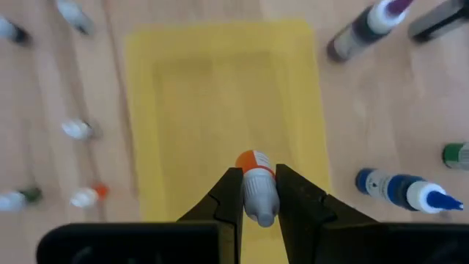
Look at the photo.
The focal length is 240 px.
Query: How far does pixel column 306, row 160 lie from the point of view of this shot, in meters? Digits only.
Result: 0.290
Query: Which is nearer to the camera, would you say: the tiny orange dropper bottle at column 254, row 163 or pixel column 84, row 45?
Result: tiny orange dropper bottle at column 254, row 163
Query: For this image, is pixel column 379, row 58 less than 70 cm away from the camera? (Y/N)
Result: Y.
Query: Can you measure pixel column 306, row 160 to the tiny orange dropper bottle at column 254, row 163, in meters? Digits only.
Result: 0.203
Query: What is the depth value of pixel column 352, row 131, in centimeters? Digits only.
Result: 29.5
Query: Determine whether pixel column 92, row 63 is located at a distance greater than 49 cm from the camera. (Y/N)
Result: N.
